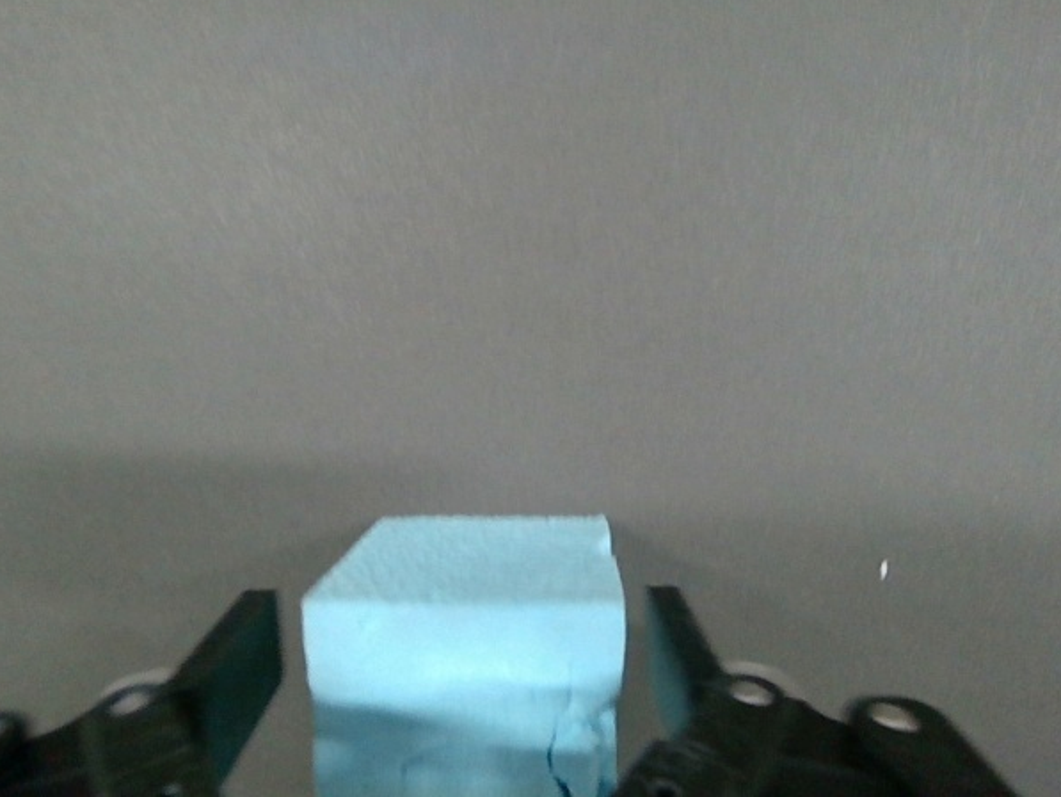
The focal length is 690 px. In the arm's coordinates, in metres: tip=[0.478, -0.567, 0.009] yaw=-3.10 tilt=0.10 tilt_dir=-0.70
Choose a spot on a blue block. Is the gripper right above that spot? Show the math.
Blue block: at (464, 637)
Going straight down, the gripper lands at: (465, 638)
Offset right in the picture ≈ 0.005 m
Offset up in the picture ≈ 0.015 m
Picture right, in the arm's axes = (cos(yaw), sin(yaw)) = (cos(-3.10), sin(-3.10)) = (-0.999, -0.042)
Picture up, in the arm's axes = (-sin(yaw), cos(yaw)) = (0.042, -0.999)
Move = offset right · picture right + offset up · picture up = 0.005 · (-0.999, -0.042) + 0.015 · (0.042, -0.999) = (-0.004, -0.015) m
New position = tip + move = (0.478, -0.567) + (-0.004, -0.015) = (0.474, -0.582) m
Distance to move = √((-0.004)² + (-0.015)²) = 0.016 m
Lined up (within 0.02 m)? 0.016 < 0.02, so yes
